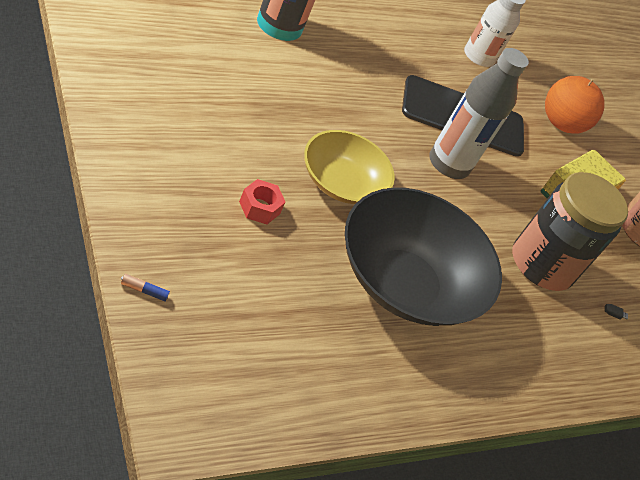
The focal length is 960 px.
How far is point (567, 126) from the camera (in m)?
1.21
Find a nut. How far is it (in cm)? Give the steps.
Pixel: (266, 195)
Opposite edges: (242, 195), (282, 208)
Span in pixels = √((282 − 242)² + (208 − 195)²) = 42 px
Physical span ≈ 4.2 cm
Depth = focal length × physical span / span in pixels = 960 × 4.2 / 42 = 96.0 cm
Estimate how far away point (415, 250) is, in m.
1.02
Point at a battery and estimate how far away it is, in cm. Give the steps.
Pixel: (145, 287)
Opposite edges: (121, 278), (167, 296)
Span in pixels = √((167 − 121)² + (296 − 278)²) = 49 px
Physical span ≈ 4.4 cm
Depth = focal length × physical span / span in pixels = 960 × 4.4 / 49 = 86.2 cm
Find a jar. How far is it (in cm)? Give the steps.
Pixel: (570, 231)
Opposite edges: (529, 278), (610, 183)
Span in pixels = √((610 − 529)² + (278 − 183)²) = 125 px
Physical span ≈ 13.2 cm
Depth = focal length × physical span / span in pixels = 960 × 13.2 / 125 = 101.4 cm
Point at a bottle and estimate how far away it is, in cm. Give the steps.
Pixel: (494, 32)
Opposite edges: (480, 20), (510, 37)
Span in pixels = √((510 − 480)² + (37 − 20)²) = 34 px
Physical span ≈ 4.4 cm
Depth = focal length × physical span / span in pixels = 960 × 4.4 / 34 = 124.2 cm
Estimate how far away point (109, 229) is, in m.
0.91
